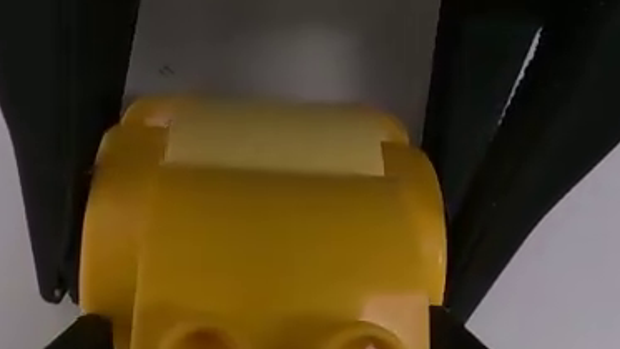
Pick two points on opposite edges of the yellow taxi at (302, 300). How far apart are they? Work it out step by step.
Real span ~ 4.8 cm
Edges: (80, 300), (442, 300)
Span in the image = 442 - 80 = 362 px
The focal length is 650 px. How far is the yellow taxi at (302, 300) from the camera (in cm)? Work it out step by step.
Distance from the camera = focal length * real span / span in the image = 650 * 4.8 / 362 = 8.6 cm
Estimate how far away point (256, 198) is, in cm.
8.4
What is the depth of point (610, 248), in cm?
13.3
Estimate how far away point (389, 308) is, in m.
0.078
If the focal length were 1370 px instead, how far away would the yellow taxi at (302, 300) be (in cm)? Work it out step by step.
Distance from the camera = focal length * real span / span in the image = 1370 * 4.8 / 362 = 18.2 cm
